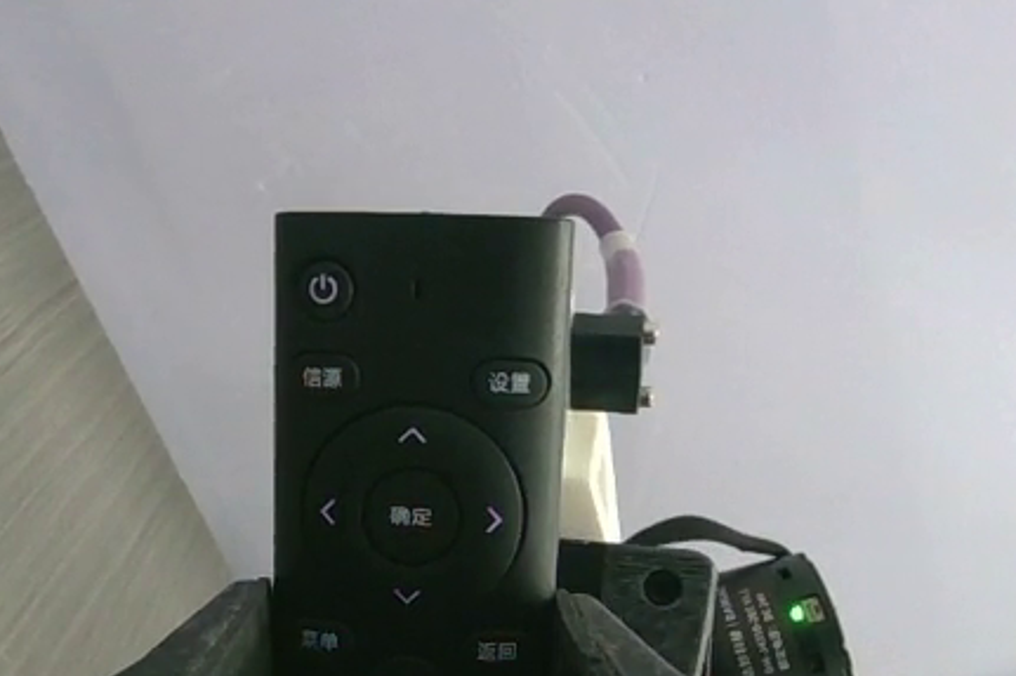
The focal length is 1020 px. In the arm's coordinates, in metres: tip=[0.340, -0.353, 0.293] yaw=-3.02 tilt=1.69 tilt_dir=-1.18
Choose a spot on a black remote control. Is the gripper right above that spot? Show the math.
Black remote control: pixel (411, 432)
Where the gripper would land: left of the picture
Offset right in the picture: about -0.026 m (measured in the arm's xy plane; from this camera angle, the point appears right of the landing spot)
Offset up in the picture: about 0.000 m
Picture right, in the arm's axes = (cos(yaw), sin(yaw)) = (cos(-3.02), sin(-3.02)) = (-0.993, -0.121)
Picture up, in the arm's axes = (-sin(yaw), cos(yaw)) = (0.121, -0.993)
Move = offset right * picture right + offset up * picture up = -0.026 * (-0.993, -0.121) + 0.000 * (0.121, -0.993) = (0.026, 0.003) m
Target = tip + move = (0.340, -0.353) + (0.026, 0.003) = (0.366, -0.350) m
Distance to move = sqrt(0.026^2 + 0.003^2) = 0.026 m
Lined up (within 0.02 m)? 0.026 >= 0.02, so no
